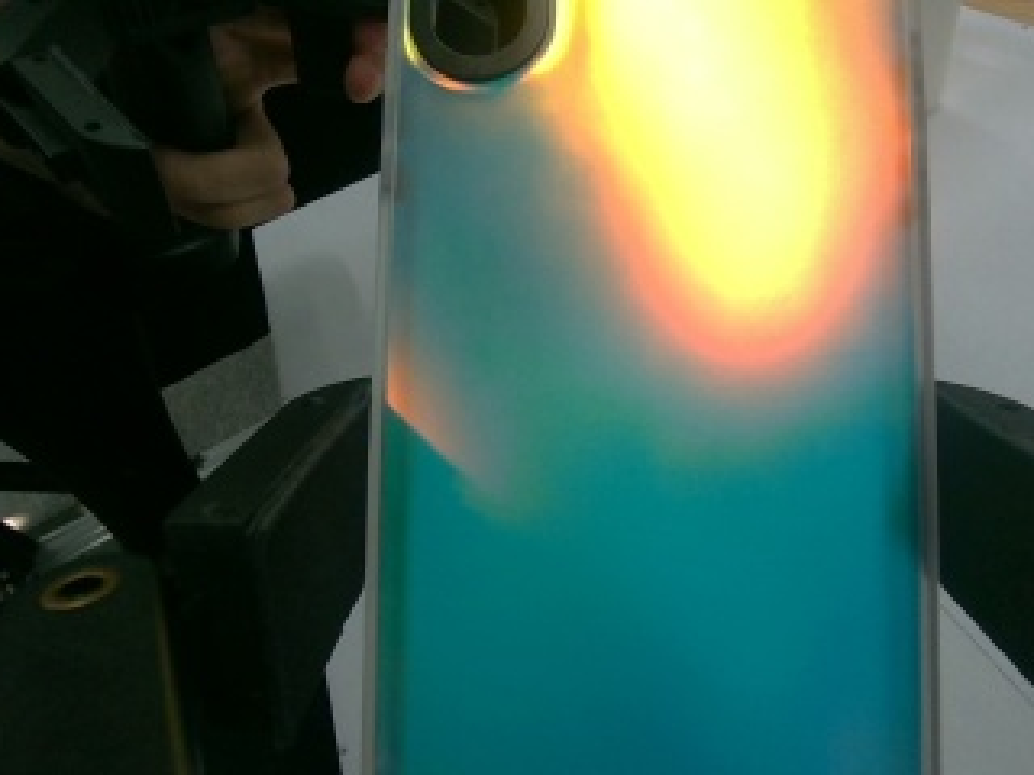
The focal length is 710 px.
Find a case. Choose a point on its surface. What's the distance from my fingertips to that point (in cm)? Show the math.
Where the fingertips would meet: pixel (636, 427), depth: about 11.2 cm
Case: pixel (647, 485), depth: about 7.7 cm
Forward = object depth - fingertip depth = 7.7 - 11.2 = -3.5 cm
Right of the fingertips: about -0.1 cm
Down from the fingertips: about 0.4 cm
Distance = sqrt(forward^2 + right^2 + down^2) = sqrt((-3.5)^2 + (-0.1)^2 + 0.4^2) = 3.5 cm
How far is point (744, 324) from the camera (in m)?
0.079
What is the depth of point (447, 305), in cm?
8.0
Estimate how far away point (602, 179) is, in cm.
8.1
